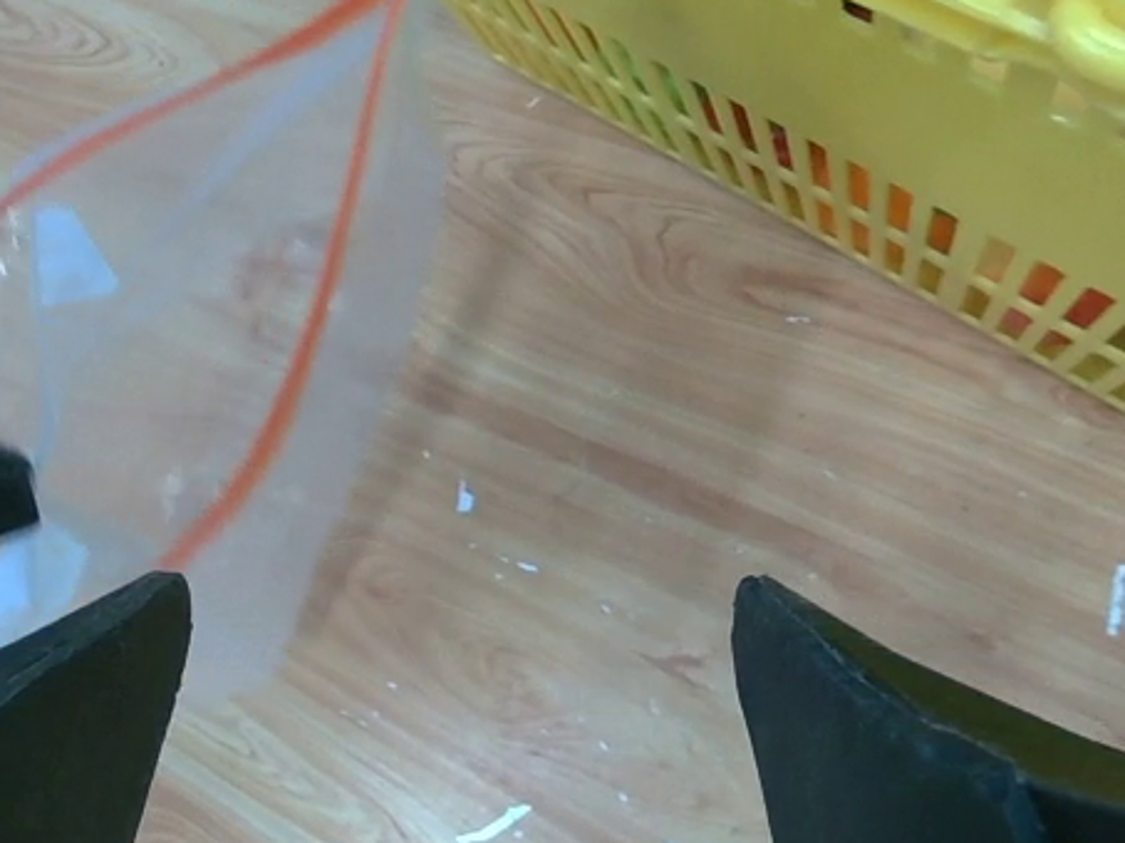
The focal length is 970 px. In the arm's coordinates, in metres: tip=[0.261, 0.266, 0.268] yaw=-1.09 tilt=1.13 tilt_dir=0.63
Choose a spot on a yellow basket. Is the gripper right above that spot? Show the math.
Yellow basket: pixel (1059, 154)
Where the gripper would land: (678, 670)
Gap right in the picture ≈ 0.113 m
Gap up in the picture ≈ 0.105 m
Picture right, in the arm's axes = (cos(yaw), sin(yaw)) = (cos(-1.09), sin(-1.09)) = (0.462, -0.887)
Picture up, in the arm's axes = (-sin(yaw), cos(yaw)) = (0.887, 0.462)
Move = gap right × picture right + gap up × picture up = 0.113 × (0.462, -0.887) + 0.105 × (0.887, 0.462) = (0.145, -0.052) m
Goal = tip + move = (0.261, 0.266) + (0.145, -0.052) = (0.406, 0.214) m
Length of the move = √(0.145² + (-0.052)²) = 0.154 m
Lined up (within 0.02 m)? 0.154 ≥ 0.02, so no
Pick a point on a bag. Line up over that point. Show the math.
Bag: pixel (189, 358)
Where the gripper would land: (678, 670)
Gap right in the picture ≈ -0.236 m
Gap up in the picture ≈ 0.157 m
Picture right, in the arm's axes = (cos(yaw), sin(yaw)) = (cos(-1.09), sin(-1.09)) = (0.462, -0.887)
Picture up, in the arm's axes = (-sin(yaw), cos(yaw)) = (0.887, 0.462)
Move = gap right × picture right + gap up × picture up = -0.236 × (0.462, -0.887) + 0.157 × (0.887, 0.462) = (0.030, 0.282) m
Goal = tip + move = (0.261, 0.266) + (0.030, 0.282) = (0.291, 0.548) m
Length of the move = √(0.030² + 0.282²) = 0.284 m
Lined up to begin with (within 0.02 m)? 0.284 ≥ 0.02, so no
